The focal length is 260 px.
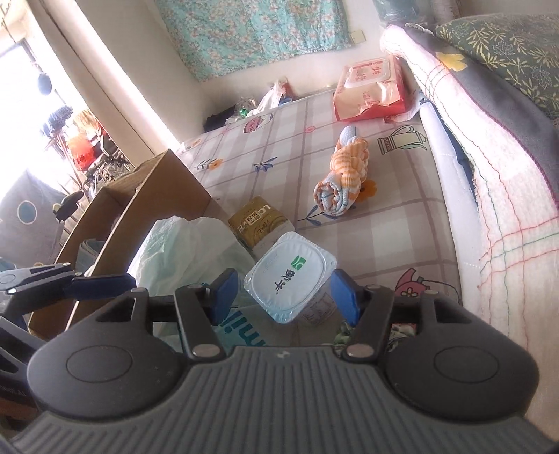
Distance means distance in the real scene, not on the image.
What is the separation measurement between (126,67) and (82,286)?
1683mm

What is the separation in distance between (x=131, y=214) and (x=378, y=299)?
1.054ft

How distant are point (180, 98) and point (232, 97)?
43.2 cm

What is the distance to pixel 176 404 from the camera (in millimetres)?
35

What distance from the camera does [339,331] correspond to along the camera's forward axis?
0.200 metres

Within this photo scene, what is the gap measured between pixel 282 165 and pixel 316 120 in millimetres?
126

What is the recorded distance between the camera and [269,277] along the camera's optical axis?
18.1 centimetres

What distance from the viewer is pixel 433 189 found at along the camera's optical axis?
0.250m

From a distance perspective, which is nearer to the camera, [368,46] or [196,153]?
[196,153]

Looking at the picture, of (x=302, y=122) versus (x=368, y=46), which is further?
(x=368, y=46)

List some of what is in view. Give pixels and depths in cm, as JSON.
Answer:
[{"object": "folded blanket", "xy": [507, 196], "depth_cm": 14.5}, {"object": "checked bed sheet", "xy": [280, 147], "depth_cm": 45.7}, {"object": "rolled towel", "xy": [344, 182], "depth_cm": 26.2}, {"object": "gold pack", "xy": [259, 220], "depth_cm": 30.4}, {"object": "box", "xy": [154, 196], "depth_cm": 34.2}, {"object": "red wipes pack", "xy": [370, 91], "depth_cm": 35.0}]

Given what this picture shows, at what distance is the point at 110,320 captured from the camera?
6.5 centimetres

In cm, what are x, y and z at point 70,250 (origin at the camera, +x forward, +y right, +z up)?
(41.7, -45.1, -8.1)

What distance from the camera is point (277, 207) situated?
352 millimetres

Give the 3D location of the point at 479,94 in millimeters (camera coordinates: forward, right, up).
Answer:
(188, 198, 119)

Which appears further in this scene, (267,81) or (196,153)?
(267,81)

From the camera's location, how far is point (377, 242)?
0.243 metres

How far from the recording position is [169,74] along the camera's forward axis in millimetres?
1594
